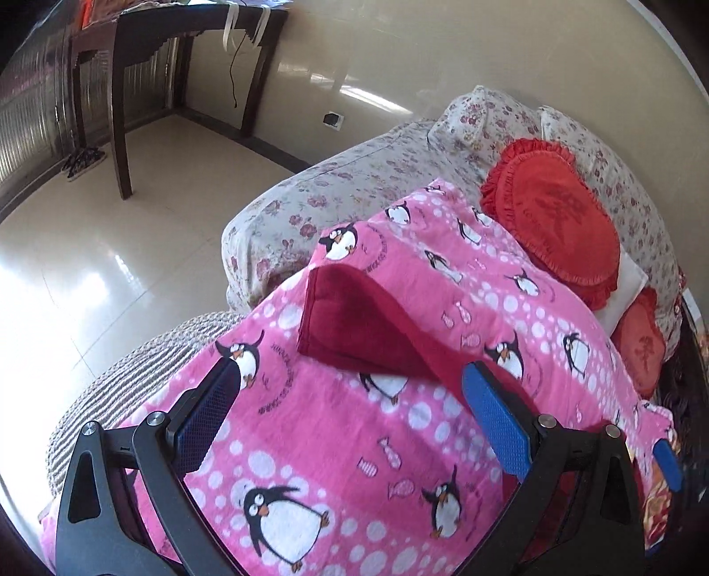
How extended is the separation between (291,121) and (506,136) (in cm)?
103.1

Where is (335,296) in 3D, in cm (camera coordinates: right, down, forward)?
(-1.0, 0.4, 17.9)

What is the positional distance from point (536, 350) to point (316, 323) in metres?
0.210

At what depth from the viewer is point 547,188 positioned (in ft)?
1.542

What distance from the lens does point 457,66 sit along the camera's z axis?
0.680 metres

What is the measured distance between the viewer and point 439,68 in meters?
0.716

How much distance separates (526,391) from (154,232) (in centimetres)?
108.9

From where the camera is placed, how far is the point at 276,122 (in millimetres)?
1194

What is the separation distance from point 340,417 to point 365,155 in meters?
0.469

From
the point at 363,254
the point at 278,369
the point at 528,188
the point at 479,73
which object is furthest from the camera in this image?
the point at 479,73

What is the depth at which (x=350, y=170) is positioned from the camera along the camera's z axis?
42.3 centimetres

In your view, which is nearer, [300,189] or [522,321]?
[522,321]

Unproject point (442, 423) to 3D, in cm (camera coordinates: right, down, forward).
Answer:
(6.7, 9.8, 17.6)

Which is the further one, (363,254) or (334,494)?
(363,254)

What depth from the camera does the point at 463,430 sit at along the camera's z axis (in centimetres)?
17.5

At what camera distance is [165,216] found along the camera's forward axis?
0.841 meters

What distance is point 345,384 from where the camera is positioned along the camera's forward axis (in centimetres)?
19.0

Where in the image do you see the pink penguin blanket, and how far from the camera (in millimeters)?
[310, 465], 140 millimeters
